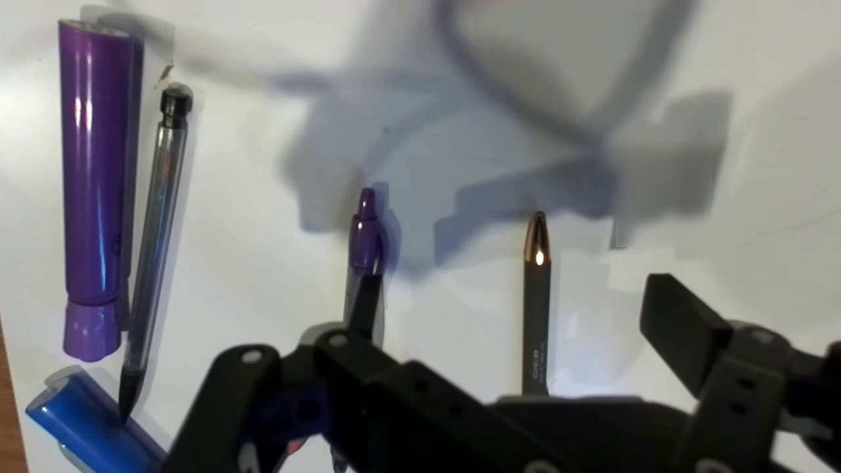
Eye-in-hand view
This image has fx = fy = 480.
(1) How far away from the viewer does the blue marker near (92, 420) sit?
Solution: ~20.3 cm
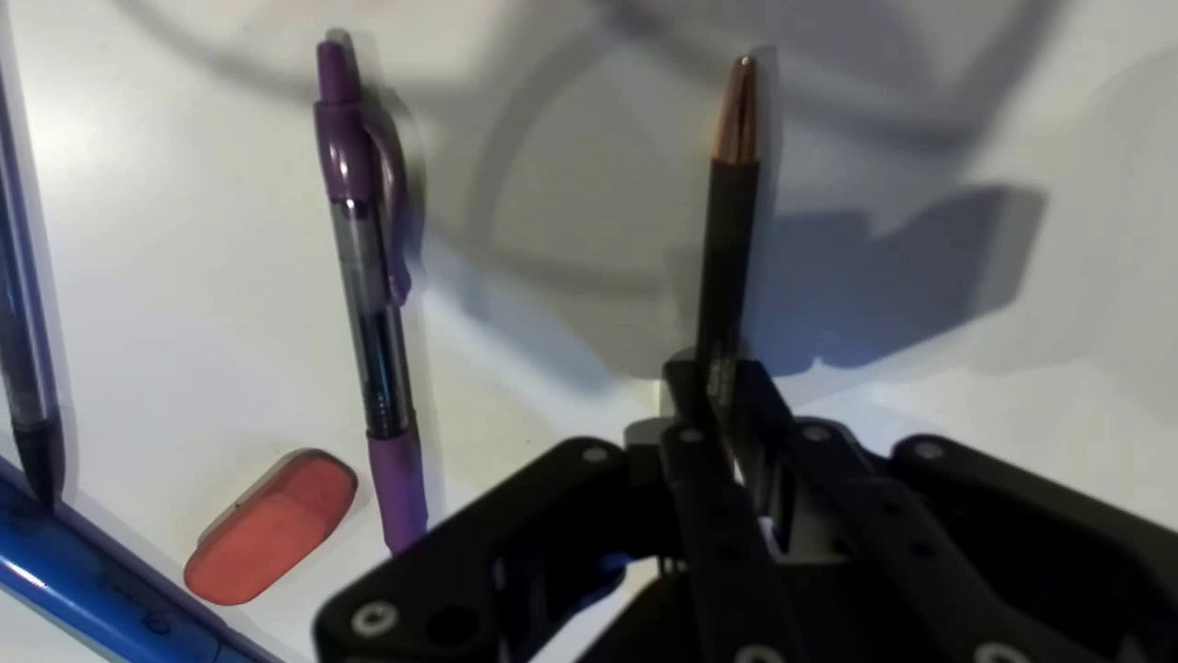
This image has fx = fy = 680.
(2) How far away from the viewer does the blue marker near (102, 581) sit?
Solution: ~19.3 cm
